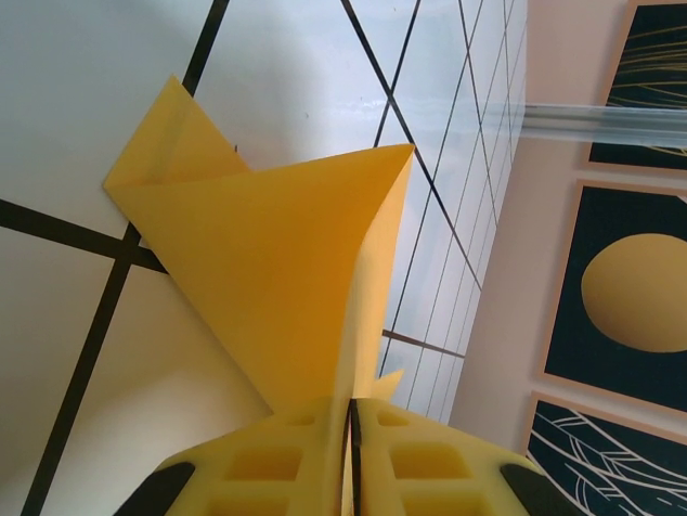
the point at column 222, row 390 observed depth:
12 cm
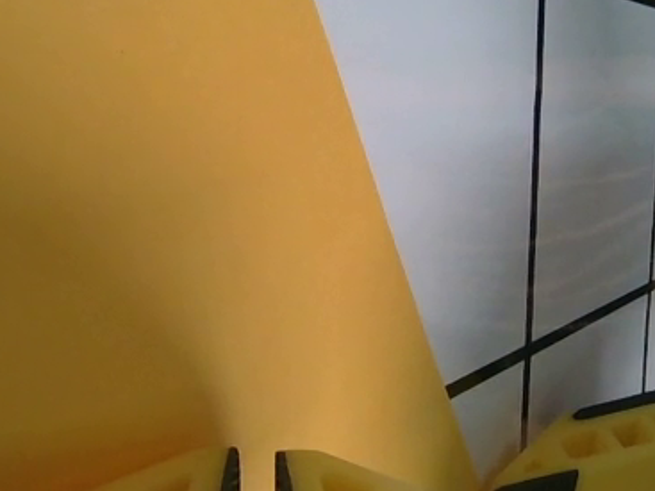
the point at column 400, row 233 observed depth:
15 cm
